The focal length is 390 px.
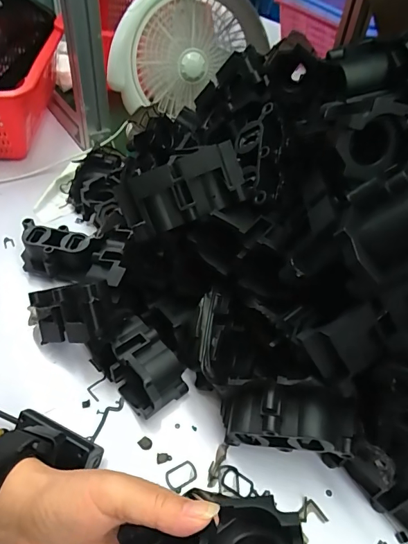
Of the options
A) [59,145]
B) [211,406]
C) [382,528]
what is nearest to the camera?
[382,528]

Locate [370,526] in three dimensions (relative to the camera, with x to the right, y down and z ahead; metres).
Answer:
(0.125, 0.191, 0.292)

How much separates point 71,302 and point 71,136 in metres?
0.489

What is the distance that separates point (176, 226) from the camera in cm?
33.2

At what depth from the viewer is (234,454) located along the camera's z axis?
0.320 m

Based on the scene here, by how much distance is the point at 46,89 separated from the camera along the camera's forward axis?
0.776m

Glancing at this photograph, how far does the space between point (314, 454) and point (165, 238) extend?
221 mm

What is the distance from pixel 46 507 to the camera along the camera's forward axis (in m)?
0.211

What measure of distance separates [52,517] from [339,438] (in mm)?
196

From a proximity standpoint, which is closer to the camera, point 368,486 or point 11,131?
point 368,486

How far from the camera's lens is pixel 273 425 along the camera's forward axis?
0.277 metres

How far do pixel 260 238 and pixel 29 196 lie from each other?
1.413ft

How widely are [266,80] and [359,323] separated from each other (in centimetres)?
31.9

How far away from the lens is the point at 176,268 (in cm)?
35.5

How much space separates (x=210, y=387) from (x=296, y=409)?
9.3 cm

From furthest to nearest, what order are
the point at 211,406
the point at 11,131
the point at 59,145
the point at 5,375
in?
the point at 59,145
the point at 11,131
the point at 5,375
the point at 211,406

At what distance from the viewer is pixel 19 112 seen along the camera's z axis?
56.4 cm

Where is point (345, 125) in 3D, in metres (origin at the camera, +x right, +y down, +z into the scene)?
(0.088, -0.091, 0.257)

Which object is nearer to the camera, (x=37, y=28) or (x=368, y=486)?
(x=368, y=486)

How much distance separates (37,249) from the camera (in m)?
0.429

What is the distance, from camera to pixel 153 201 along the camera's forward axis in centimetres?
32.4

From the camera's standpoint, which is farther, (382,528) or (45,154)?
(45,154)

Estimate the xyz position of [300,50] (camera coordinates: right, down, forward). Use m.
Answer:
(0.097, -0.225, 0.420)
